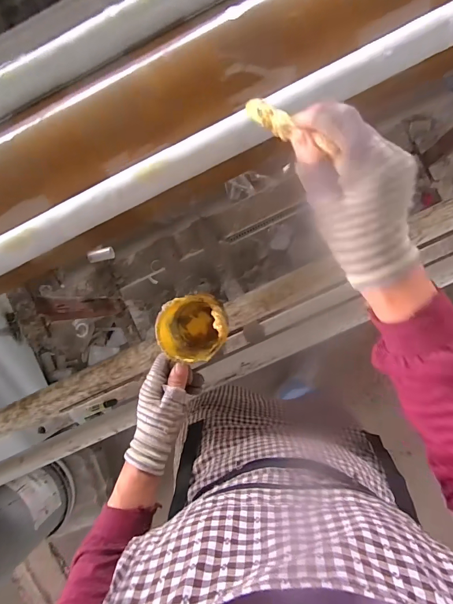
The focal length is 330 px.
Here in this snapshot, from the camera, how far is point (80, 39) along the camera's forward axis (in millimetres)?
379

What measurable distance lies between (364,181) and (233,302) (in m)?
0.332

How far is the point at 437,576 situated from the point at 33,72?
1.935ft

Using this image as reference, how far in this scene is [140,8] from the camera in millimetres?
371

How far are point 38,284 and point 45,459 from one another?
0.829 m

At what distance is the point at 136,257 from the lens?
117.8 cm

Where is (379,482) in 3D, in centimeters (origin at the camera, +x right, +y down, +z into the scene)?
(20.4, 24.0, 44.0)

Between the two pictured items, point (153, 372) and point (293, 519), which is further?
point (153, 372)

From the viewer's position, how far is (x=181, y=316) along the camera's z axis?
480 millimetres

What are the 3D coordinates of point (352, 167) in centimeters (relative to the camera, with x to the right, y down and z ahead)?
(8.4, -8.9, 21.9)

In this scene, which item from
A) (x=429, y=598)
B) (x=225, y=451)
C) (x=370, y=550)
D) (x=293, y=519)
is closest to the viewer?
(x=429, y=598)

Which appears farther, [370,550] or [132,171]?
[132,171]

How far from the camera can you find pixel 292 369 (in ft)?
4.213

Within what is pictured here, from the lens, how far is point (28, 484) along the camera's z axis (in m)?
1.009

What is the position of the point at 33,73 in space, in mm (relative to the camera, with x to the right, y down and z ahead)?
(-227, -269, 388)

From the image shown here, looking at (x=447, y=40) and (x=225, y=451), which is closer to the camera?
(x=447, y=40)

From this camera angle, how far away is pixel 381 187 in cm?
21.8

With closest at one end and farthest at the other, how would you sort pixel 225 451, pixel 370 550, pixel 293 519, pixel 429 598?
pixel 429 598
pixel 370 550
pixel 293 519
pixel 225 451

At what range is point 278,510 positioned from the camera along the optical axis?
0.859 feet

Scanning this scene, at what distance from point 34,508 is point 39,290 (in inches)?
29.89

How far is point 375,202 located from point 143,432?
0.340 m

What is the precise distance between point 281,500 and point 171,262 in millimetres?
1030

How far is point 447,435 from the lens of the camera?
0.864 ft
